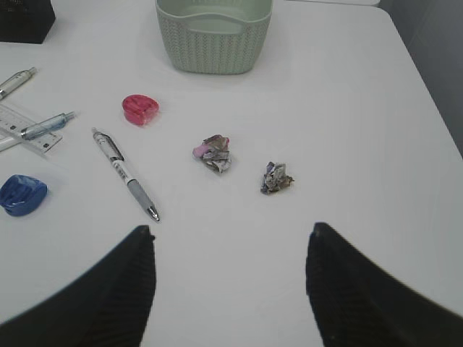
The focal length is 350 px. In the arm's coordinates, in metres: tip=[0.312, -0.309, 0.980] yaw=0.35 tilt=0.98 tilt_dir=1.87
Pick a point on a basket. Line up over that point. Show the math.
Basket: pixel (215, 47)
Going straight down, the gripper lands at: (205, 323)
Gap right in the picture ≈ 0.005 m
Gap up in the picture ≈ 0.324 m
Picture right, in the arm's axes = (cos(yaw), sin(yaw)) = (cos(0.35), sin(0.35)) = (0.939, 0.343)
Picture up, in the arm's axes = (-sin(yaw), cos(yaw)) = (-0.343, 0.939)
Move = gap right × picture right + gap up × picture up = 0.005 × (0.939, 0.343) + 0.324 × (-0.343, 0.939) = (-0.106, 0.306) m
Target = tip + move = (0.312, -0.309) + (-0.106, 0.306) = (0.206, -0.003) m
Distance to move = √((-0.106)² + 0.306²) = 0.324 m
Lined up before the move (within 0.02 m)? 0.324 ≥ 0.02, so no
